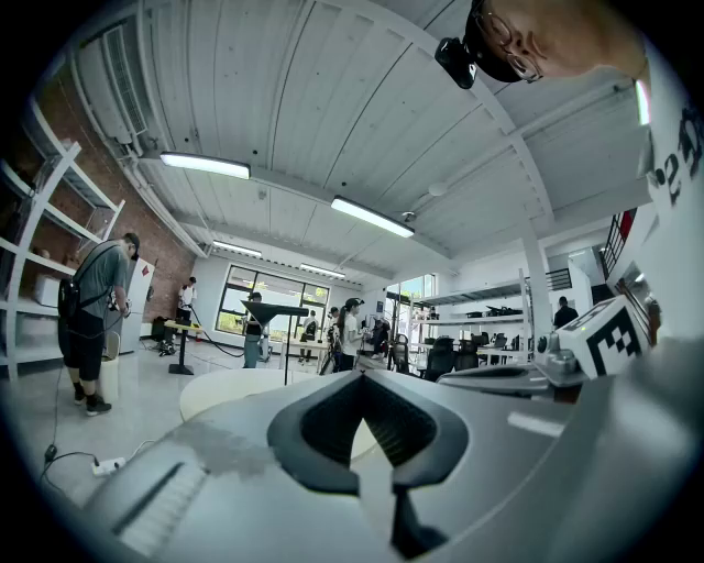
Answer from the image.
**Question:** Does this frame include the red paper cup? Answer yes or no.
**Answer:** No

**Question:** Locate a distant lamp and estimate the distance from the camera (feet). Don't guess: give 'missing' if it isn't shown.
**Answer:** column 274, row 312, 2.0 feet

